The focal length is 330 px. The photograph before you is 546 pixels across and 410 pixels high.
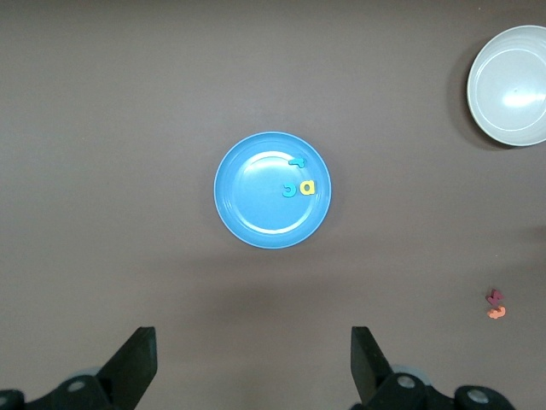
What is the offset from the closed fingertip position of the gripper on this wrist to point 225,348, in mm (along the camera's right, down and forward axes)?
(-82, 194, 443)

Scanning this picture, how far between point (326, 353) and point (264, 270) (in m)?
0.196

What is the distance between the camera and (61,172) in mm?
568

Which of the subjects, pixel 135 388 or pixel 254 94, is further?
pixel 254 94

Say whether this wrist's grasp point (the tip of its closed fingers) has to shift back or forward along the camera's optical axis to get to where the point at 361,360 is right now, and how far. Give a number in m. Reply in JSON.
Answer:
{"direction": "back", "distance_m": 0.033}

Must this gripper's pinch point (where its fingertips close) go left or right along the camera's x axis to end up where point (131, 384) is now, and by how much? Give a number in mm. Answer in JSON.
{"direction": "left", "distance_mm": 44}

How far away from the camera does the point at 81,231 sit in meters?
0.579

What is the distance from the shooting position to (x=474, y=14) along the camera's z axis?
0.562m

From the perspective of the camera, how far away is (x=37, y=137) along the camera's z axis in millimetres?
561

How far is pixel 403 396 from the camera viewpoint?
0.318 ft

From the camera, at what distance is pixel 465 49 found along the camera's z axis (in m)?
0.568

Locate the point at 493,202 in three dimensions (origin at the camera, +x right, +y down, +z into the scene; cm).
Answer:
(39.7, -1.1, 59.7)

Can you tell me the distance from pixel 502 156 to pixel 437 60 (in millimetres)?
208

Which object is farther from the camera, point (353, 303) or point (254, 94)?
point (353, 303)

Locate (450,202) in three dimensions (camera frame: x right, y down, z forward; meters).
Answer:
(0.317, -0.012, 0.594)

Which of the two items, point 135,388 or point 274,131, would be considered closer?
point 135,388

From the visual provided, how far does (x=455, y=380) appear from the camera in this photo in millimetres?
628

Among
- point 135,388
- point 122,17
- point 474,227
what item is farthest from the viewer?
point 474,227

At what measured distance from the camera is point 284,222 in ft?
1.915

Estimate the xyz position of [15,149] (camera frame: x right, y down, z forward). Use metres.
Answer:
(-0.446, -0.102, 0.562)

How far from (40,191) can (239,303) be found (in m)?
0.399

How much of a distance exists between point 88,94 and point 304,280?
1.623ft

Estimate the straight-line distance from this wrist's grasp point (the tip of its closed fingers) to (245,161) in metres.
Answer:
0.431

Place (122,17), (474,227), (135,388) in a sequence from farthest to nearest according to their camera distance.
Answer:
1. (474,227)
2. (122,17)
3. (135,388)

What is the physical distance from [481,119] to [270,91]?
0.369 metres

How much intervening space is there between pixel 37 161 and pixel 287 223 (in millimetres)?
446

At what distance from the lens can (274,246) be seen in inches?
22.59
